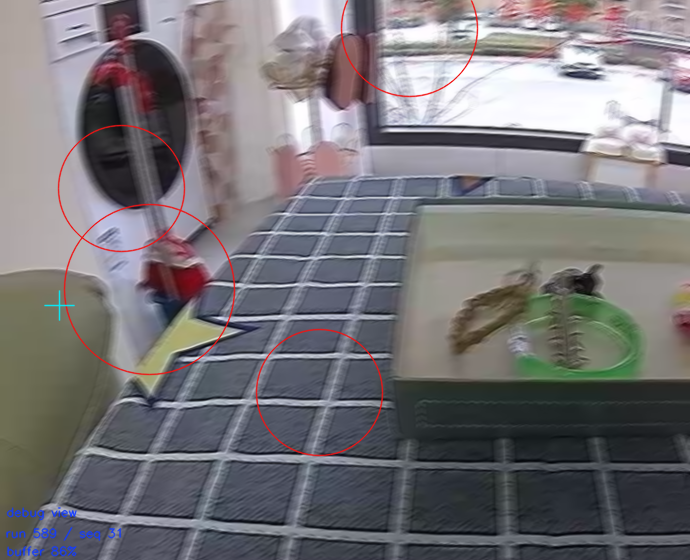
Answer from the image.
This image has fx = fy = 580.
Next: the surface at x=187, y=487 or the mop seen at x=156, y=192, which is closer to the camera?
surface at x=187, y=487

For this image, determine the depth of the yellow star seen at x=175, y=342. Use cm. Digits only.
35.6

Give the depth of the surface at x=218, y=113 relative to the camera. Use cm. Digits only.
188.9

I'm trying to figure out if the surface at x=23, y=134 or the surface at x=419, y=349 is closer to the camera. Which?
surface at x=419, y=349

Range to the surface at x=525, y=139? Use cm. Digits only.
200.7

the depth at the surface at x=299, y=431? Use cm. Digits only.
26.8

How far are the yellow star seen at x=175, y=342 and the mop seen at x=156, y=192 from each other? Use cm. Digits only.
104.3

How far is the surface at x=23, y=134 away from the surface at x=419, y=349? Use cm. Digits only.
89.3

